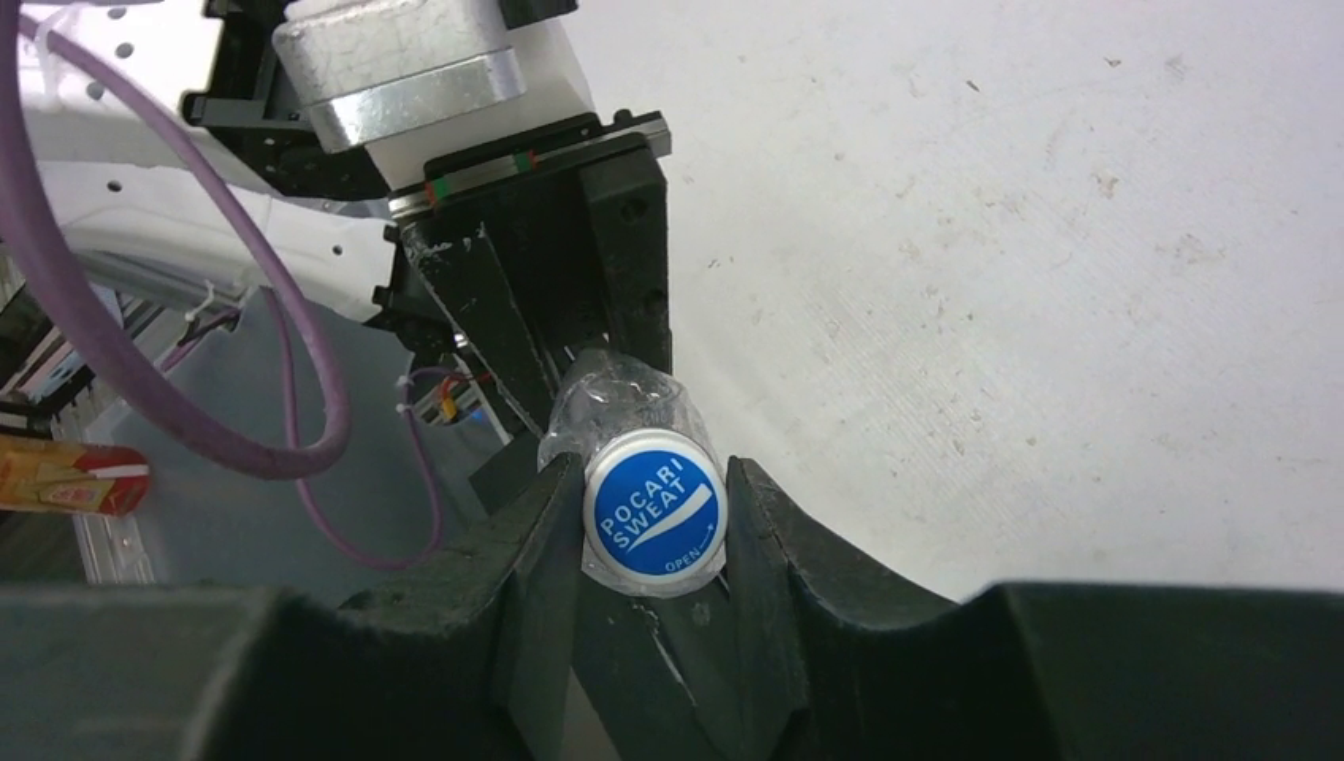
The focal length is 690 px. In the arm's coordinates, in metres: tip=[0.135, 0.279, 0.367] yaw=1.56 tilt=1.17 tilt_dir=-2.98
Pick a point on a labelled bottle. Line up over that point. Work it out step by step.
Labelled bottle: pixel (641, 490)
Going straight down, the gripper lands at: (857, 532)
Error right in the picture ≈ 0.004 m
Error up in the picture ≈ -0.007 m, after correcting for the viewing angle (in raw pixels, the point is above the landing spot)
Picture right, in the arm's axes = (cos(yaw), sin(yaw)) = (cos(1.56), sin(1.56)) = (0.011, 1.000)
Picture up, in the arm's axes = (-sin(yaw), cos(yaw)) = (-1.000, 0.011)
Move = error right × picture right + error up × picture up = 0.004 × (0.011, 1.000) + (-0.007) × (-1.000, 0.011) = (0.007, 0.004) m
Target = tip + move = (0.135, 0.279) + (0.007, 0.004) = (0.142, 0.283) m
Distance to move = √(0.007² + 0.004²) = 0.008 m
Lined up already (within 0.02 m)? 0.008 < 0.02, so yes
